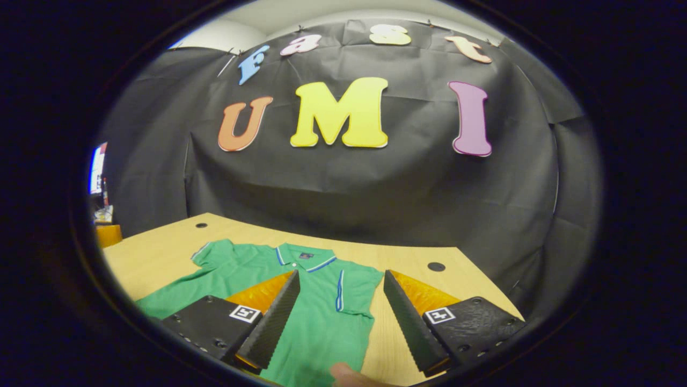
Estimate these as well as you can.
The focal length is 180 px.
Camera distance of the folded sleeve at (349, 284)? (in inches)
13.3

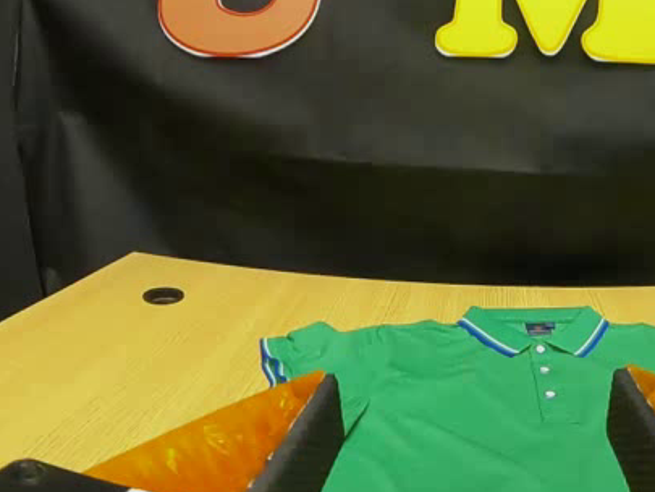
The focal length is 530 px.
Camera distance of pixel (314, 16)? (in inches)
24.1

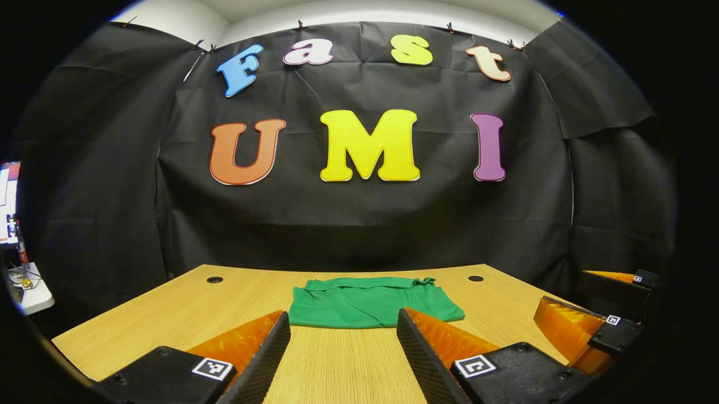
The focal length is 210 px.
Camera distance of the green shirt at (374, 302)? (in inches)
16.1

